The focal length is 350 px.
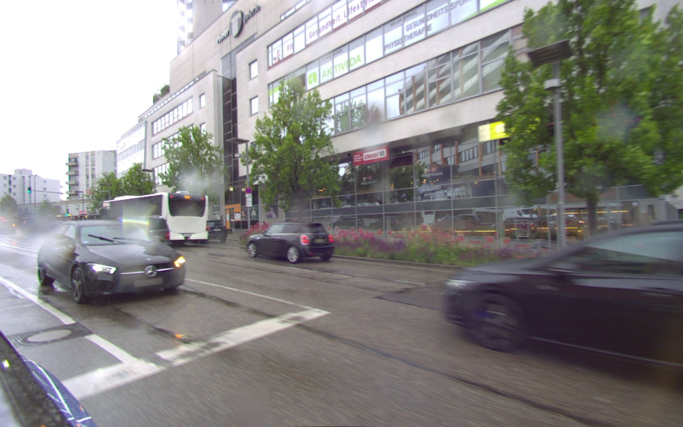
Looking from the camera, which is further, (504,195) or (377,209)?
(377,209)

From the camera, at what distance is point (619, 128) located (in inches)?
417

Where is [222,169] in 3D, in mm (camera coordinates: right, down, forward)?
(-13615, -5023, 42485)

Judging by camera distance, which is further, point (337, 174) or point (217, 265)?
point (337, 174)

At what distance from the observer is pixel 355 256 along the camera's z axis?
13343 mm

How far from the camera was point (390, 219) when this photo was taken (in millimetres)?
25777

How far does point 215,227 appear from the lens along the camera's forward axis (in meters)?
22.3

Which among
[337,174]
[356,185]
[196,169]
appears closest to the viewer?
[337,174]

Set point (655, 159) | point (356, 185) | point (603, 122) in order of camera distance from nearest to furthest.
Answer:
point (655, 159) → point (603, 122) → point (356, 185)

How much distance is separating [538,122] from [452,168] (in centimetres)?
860

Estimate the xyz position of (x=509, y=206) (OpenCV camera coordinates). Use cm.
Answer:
(976, -31, 1997)

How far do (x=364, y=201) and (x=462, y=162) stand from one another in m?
12.3

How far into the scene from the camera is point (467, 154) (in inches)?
856

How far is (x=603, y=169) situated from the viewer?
34.6 ft

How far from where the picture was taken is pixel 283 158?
2171 cm

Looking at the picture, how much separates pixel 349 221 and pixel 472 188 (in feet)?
35.5

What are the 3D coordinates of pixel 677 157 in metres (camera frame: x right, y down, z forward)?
(9.61, -1.51, 9.98)

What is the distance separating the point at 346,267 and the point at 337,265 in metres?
0.65

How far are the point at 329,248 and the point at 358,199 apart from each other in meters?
20.9

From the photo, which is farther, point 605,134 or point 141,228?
point 605,134

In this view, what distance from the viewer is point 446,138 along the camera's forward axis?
2320cm

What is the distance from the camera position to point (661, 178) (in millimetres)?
11602

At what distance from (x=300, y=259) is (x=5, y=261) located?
10.6 metres
